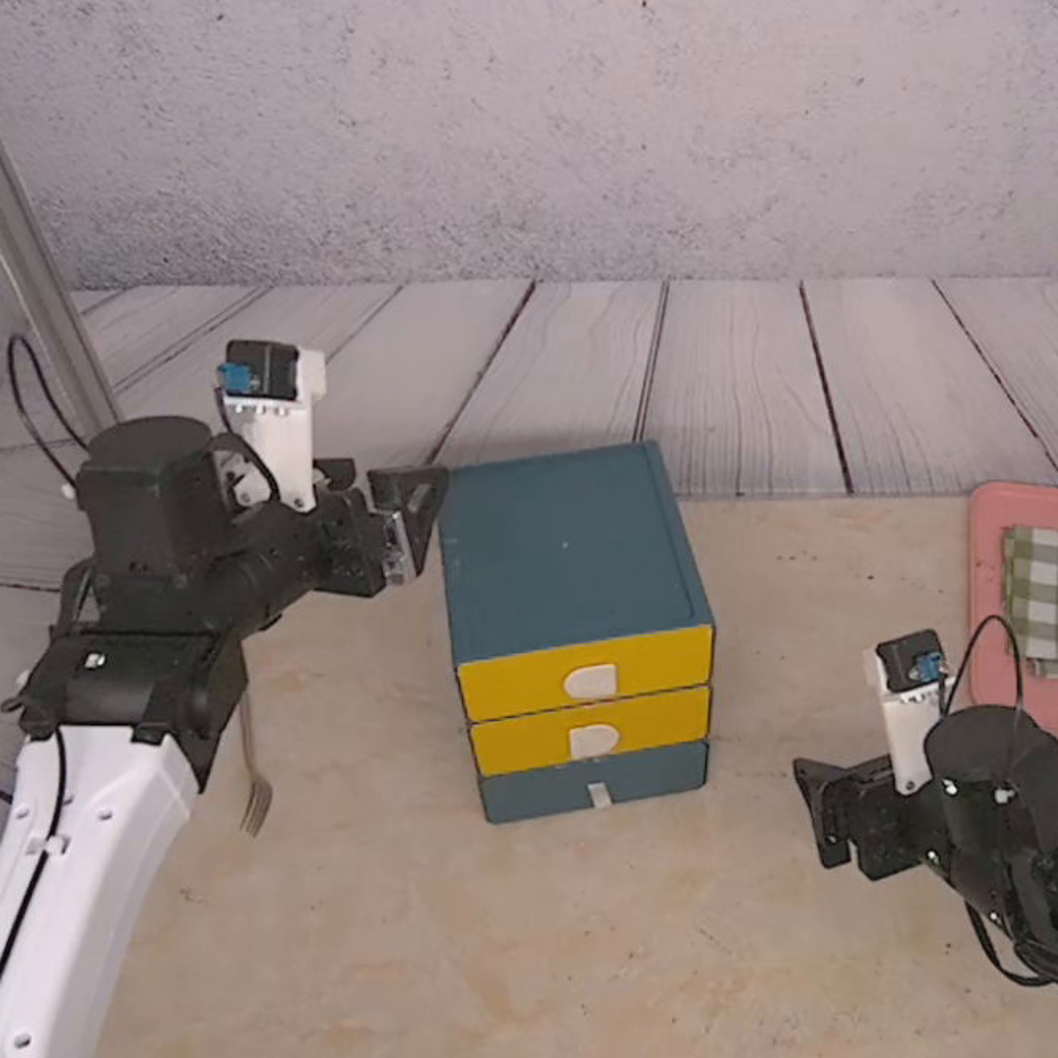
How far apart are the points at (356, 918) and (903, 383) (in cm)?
70.1
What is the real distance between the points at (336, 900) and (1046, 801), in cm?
59.6
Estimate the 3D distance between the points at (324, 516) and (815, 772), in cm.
32.5
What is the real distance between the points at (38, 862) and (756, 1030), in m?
0.566
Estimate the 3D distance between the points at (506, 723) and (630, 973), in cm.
21.4
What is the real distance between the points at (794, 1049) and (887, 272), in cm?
66.5
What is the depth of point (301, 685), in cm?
110.0
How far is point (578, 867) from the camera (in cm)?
97.5
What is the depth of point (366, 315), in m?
1.110
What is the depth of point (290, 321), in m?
1.108
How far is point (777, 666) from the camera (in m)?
1.112
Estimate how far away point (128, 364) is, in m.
1.143
